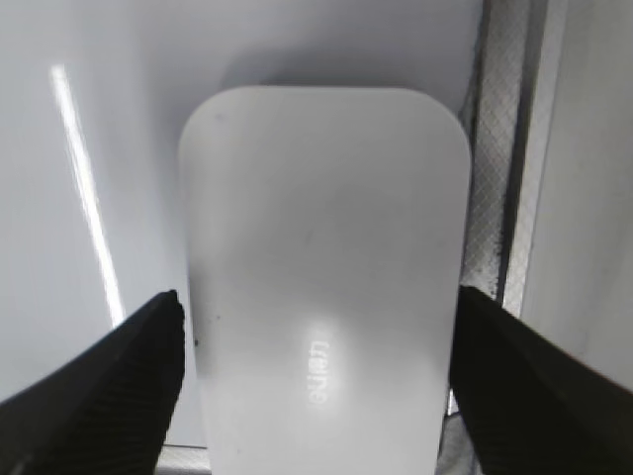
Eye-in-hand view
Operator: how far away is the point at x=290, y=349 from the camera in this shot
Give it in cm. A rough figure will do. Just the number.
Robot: 12
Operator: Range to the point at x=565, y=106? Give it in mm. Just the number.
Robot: 129
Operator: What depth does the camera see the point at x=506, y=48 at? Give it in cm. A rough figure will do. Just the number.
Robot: 12
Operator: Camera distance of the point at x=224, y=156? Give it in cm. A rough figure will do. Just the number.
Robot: 11
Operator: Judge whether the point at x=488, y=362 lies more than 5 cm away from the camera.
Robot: yep
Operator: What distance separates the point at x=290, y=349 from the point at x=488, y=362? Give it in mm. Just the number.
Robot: 46
